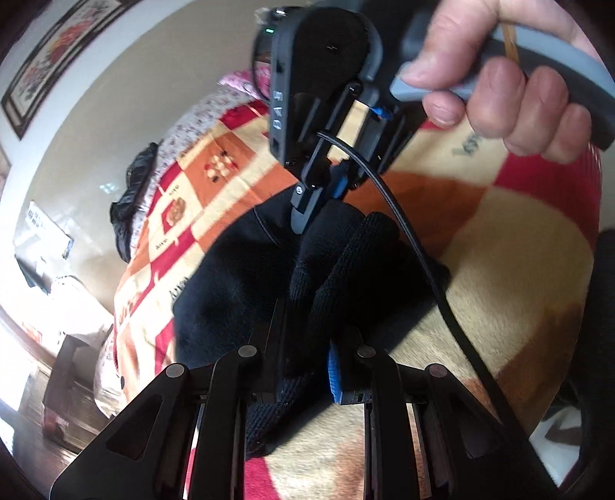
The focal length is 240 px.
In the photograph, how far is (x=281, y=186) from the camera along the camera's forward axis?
0.361 m

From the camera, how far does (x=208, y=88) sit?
1.100 meters

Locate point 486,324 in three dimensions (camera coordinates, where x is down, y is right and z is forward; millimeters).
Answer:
(40, 99, 96)

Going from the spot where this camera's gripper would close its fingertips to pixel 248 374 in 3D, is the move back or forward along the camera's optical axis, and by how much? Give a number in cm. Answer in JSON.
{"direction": "back", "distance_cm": 6.2}

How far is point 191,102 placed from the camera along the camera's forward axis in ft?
3.590

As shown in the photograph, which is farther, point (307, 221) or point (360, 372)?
point (307, 221)

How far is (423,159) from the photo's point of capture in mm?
212

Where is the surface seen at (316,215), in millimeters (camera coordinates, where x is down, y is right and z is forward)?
(-24, 8, 161)

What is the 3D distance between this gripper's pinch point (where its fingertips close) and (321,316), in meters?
0.032

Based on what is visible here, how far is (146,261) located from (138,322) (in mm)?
376

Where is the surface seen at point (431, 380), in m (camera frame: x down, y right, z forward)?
(0.042, 0.041, 0.060)

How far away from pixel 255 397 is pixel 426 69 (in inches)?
5.18

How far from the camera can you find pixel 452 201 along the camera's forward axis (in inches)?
6.27

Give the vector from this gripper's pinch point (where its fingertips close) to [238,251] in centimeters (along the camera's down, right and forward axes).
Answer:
(-3.4, -5.0, 4.5)

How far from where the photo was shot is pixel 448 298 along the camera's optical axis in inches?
4.76

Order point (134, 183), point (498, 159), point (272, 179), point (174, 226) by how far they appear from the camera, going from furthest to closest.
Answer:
point (134, 183) > point (174, 226) > point (272, 179) > point (498, 159)

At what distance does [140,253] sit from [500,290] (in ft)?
3.203

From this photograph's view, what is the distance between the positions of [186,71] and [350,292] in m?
1.594

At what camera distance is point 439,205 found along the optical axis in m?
0.167

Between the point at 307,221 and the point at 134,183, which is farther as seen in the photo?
the point at 134,183

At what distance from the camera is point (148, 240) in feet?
2.533

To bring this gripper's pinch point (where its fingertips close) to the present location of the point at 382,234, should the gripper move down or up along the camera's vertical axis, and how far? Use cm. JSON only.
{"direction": "up", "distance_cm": 4.3}

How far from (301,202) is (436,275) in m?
0.099

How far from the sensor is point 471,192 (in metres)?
0.151

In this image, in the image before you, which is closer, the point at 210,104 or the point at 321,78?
the point at 321,78

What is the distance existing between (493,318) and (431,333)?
0.039 m

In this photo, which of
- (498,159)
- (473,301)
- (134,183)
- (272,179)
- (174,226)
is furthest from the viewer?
(134,183)
